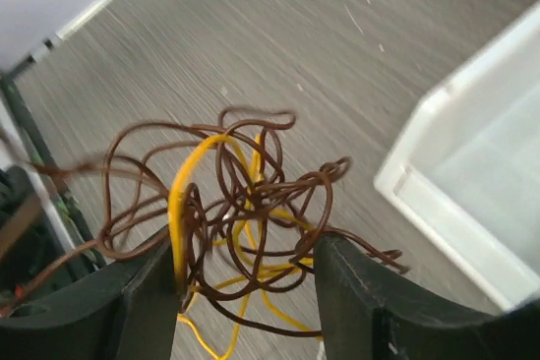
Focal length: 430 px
(1) Estimate the left/right move needed to align the gripper with the white bin at (528, 172). Answer in meters. Number only. Positive means left.
Solution: -0.180
(2) Ignoring left-right and up-down, how far ahead of the fingers along the gripper's pointing direction is the white bin at (528, 172) (meters)? Number only.
Solution: 0.097
